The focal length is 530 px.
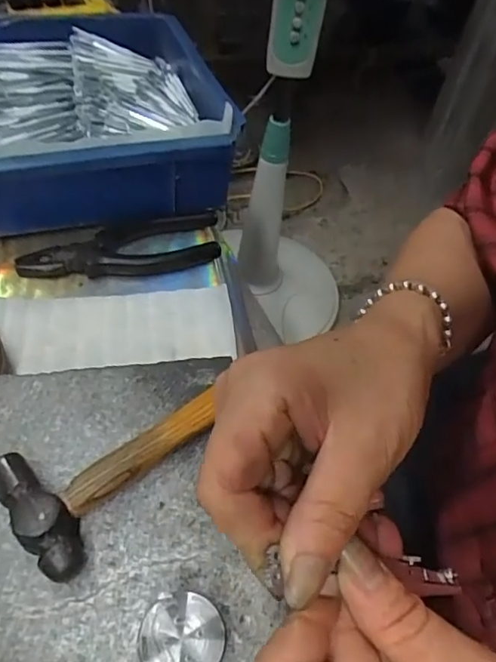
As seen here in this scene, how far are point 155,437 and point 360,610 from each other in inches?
5.08

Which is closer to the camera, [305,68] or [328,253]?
[305,68]

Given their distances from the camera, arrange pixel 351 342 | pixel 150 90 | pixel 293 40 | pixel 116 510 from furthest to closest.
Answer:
pixel 293 40 → pixel 150 90 → pixel 116 510 → pixel 351 342

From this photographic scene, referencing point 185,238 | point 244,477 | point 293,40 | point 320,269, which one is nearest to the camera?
point 244,477

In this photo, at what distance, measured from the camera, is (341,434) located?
7.20 inches

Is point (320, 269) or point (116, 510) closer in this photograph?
point (116, 510)

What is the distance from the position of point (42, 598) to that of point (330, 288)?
102.4cm

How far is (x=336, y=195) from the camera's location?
1.509m

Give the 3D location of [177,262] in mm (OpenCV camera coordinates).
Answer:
(-58, -56, 435)

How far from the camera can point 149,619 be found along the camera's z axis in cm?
21.2

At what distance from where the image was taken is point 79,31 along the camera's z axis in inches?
23.36

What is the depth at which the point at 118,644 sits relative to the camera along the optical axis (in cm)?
22.3

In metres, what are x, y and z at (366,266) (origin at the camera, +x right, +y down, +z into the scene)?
(0.278, -0.152, 1.246)

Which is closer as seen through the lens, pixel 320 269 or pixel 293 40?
pixel 293 40

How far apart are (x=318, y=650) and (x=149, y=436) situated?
0.429 feet

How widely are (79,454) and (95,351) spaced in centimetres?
12.5

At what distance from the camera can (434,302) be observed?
254 millimetres

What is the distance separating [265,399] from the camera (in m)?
0.177

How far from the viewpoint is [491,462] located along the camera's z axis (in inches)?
10.22

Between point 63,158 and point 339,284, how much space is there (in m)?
0.903

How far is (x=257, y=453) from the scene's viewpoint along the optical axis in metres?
0.174

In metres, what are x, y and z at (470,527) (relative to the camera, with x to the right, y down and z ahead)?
(0.116, 0.102, 0.278)

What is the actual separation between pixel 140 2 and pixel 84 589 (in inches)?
51.60
